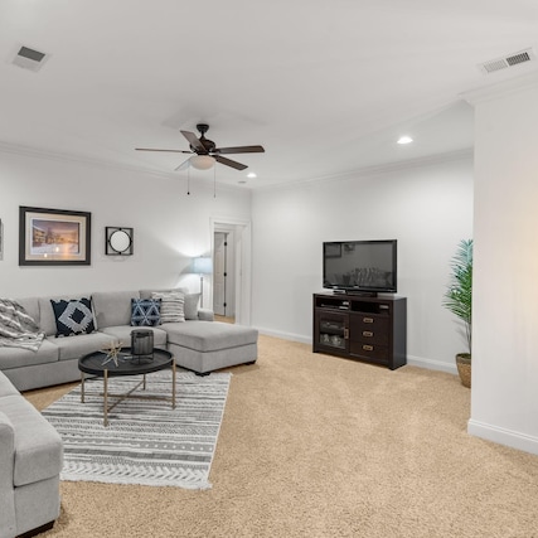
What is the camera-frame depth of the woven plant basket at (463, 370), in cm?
426.6
